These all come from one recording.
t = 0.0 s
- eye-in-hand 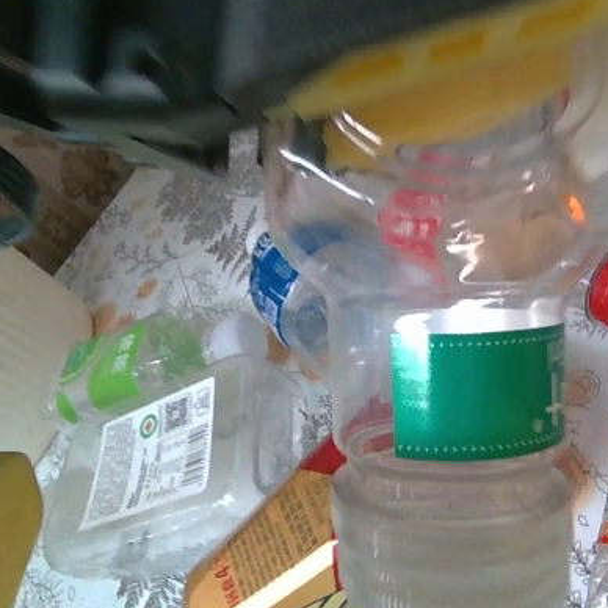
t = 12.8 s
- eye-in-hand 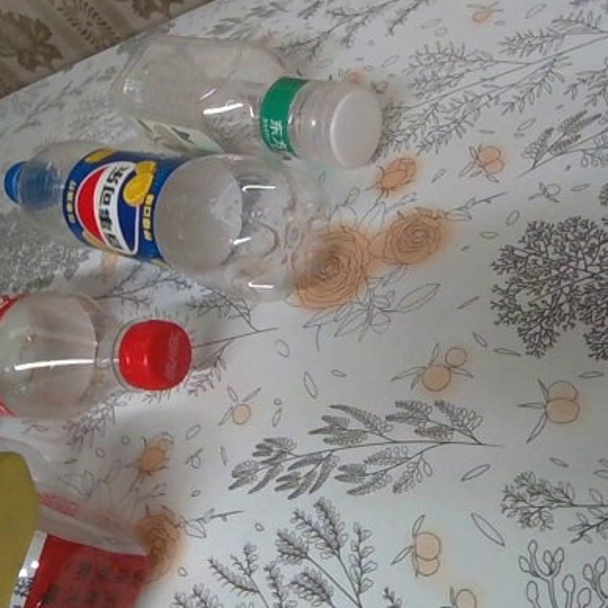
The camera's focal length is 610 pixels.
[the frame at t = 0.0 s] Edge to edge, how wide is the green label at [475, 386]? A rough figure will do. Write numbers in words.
Nineteen millimetres
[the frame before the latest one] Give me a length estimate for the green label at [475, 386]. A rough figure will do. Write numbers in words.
Twenty-eight millimetres
